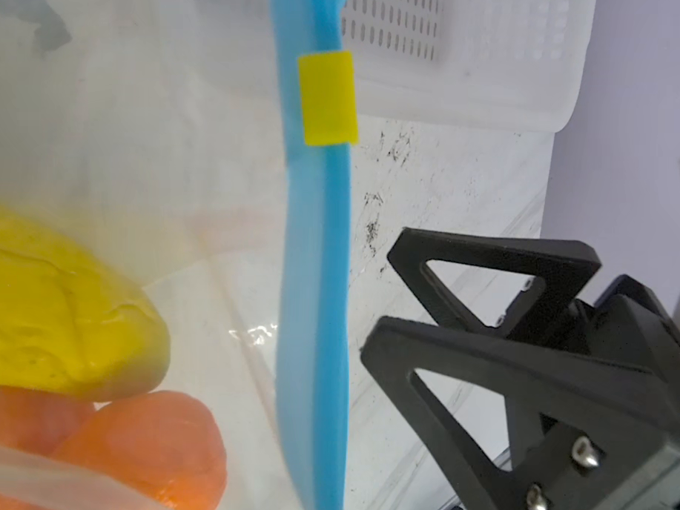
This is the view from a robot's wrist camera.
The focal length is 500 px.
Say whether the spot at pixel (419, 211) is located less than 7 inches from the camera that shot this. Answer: No.
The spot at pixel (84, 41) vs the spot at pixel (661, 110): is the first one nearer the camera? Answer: Yes.
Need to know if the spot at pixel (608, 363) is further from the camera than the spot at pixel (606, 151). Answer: No.
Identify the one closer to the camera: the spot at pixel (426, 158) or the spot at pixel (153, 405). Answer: That's the spot at pixel (153, 405).
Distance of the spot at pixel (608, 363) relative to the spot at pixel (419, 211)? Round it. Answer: I get 13 inches.
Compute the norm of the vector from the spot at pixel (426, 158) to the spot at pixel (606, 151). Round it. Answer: It comes to 14 inches.
